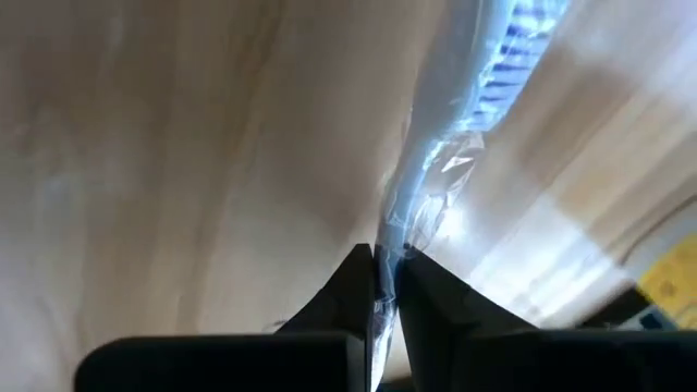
Measured from the camera, the blue toothbrush at [503, 66] is 86 mm away.
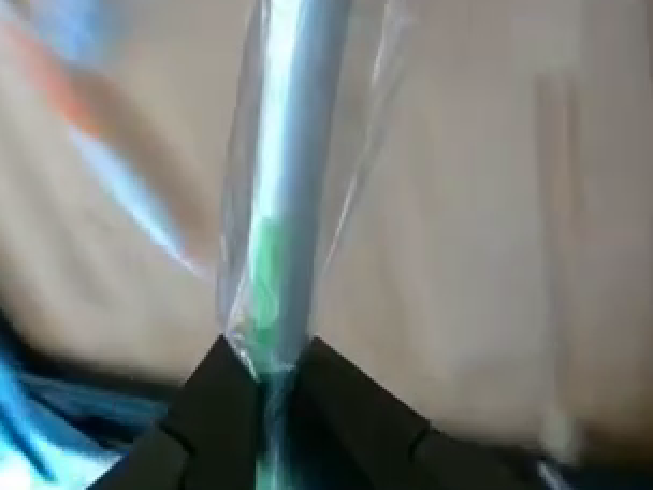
Measured from the camera, pixel [563, 97] is 202 mm away.
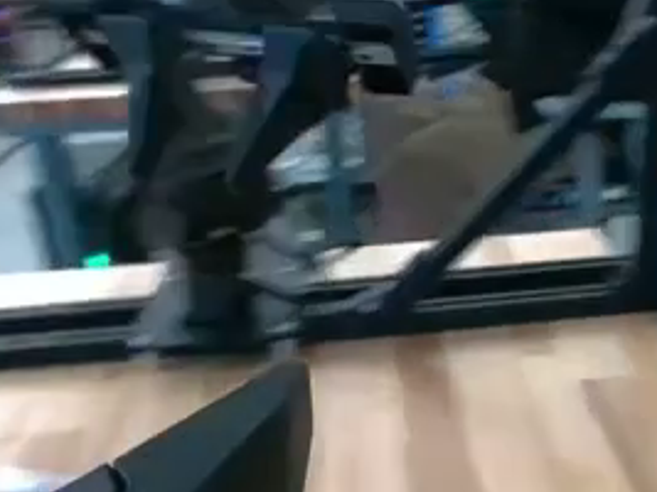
Measured from the camera, pixel [97, 13] is 416 mm away.
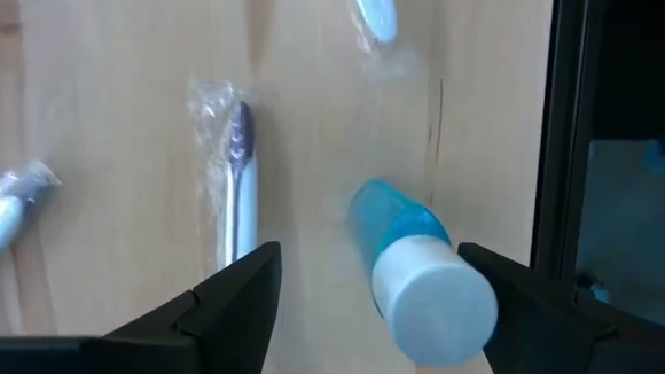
Measured from the camera, the white cap at [417, 279] is 72 mm away.
